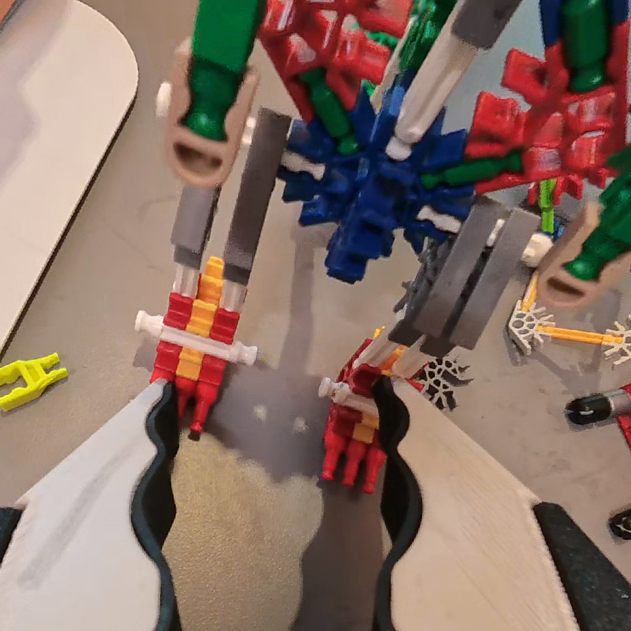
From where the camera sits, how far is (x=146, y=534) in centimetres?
8.1

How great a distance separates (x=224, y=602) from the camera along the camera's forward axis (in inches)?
5.09

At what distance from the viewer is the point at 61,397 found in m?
0.145

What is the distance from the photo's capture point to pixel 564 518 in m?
0.087

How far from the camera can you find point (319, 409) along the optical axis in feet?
0.543

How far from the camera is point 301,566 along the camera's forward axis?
0.140 metres

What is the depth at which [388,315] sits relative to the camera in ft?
0.625

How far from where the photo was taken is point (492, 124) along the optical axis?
0.099 metres
